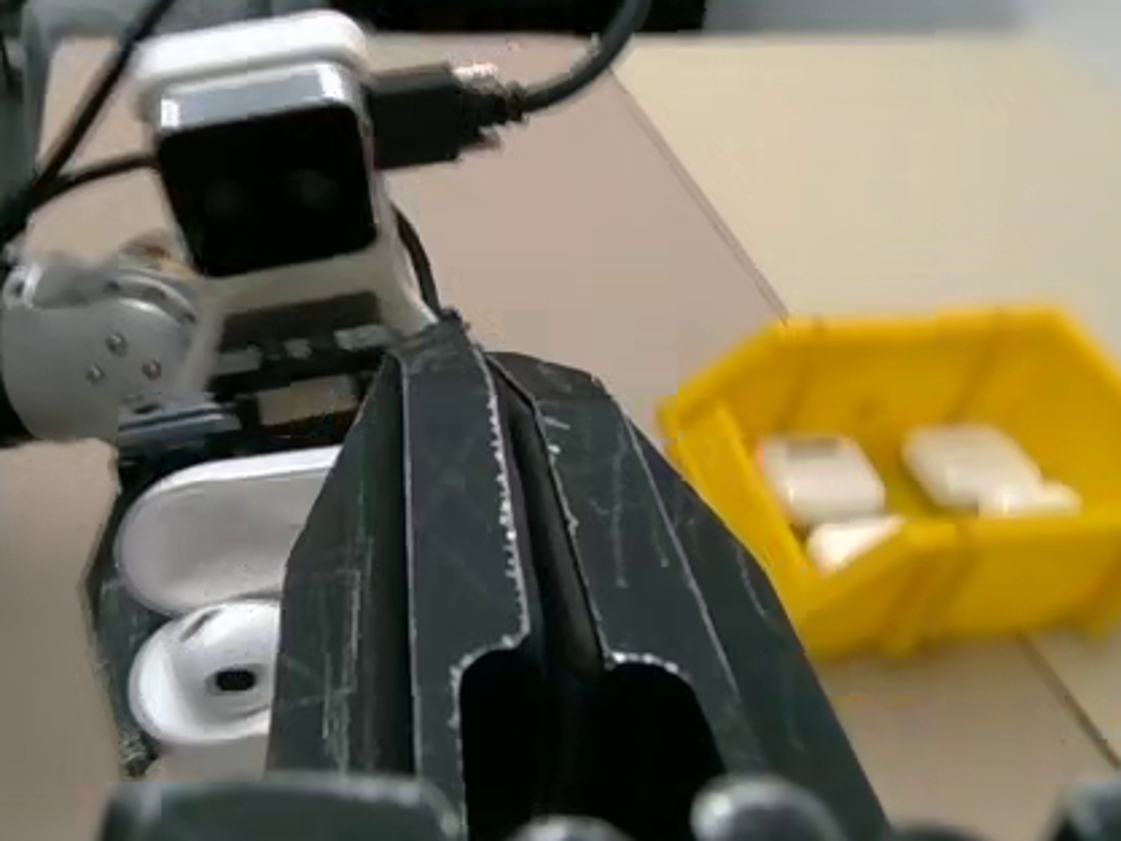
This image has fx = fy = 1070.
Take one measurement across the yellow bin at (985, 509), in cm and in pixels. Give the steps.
True size ≈ 13.4 cm
Edges: (850, 320), (1066, 622)
Size in the image = √((1066 − 850)² + (622 − 320)²) = 371 px
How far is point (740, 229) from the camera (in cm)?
60.2
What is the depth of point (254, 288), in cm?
22.4
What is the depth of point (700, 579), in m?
0.065
